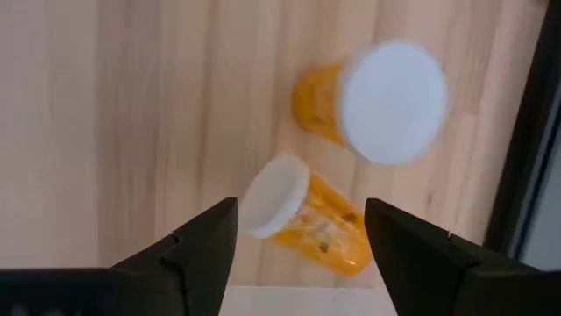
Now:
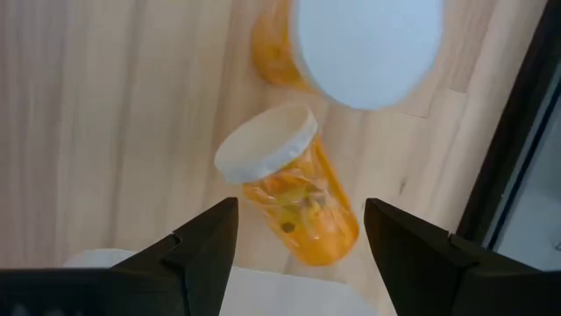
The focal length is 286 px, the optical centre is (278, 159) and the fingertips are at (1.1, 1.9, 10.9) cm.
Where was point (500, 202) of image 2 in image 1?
[521, 210]
